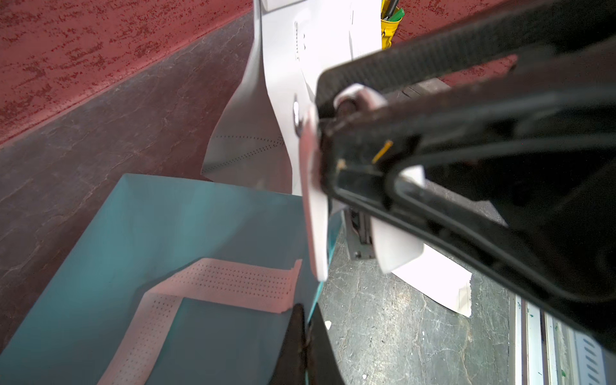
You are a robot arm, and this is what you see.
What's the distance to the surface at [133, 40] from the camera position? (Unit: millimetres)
About 380 mm.
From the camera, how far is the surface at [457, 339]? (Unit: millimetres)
The depth is 288 mm.
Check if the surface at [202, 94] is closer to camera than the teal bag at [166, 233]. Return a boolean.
False
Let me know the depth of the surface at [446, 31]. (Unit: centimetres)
Somewhere near 5.1 cm.
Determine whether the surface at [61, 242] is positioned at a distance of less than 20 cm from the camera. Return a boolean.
False
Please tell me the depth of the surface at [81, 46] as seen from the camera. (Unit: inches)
It's roughly 12.7 in from the lens.
